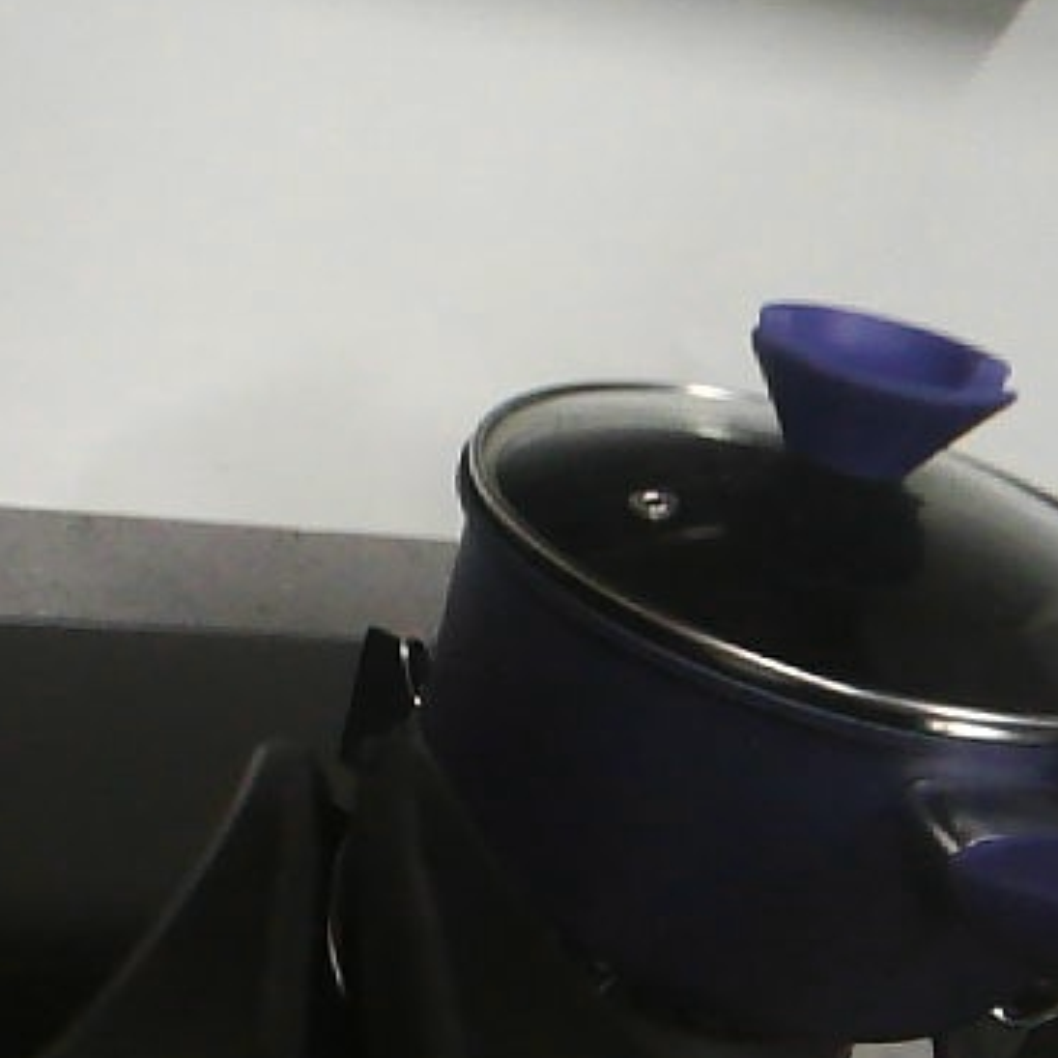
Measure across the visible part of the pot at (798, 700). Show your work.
Real size ≈ 15.9 cm
Edges: (841, 1042), (865, 318)
Apparent size = √((865 - 841)² + (1042 - 318)²) = 724 px
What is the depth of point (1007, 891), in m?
0.245
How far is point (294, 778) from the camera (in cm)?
10.5
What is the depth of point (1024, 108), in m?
0.597
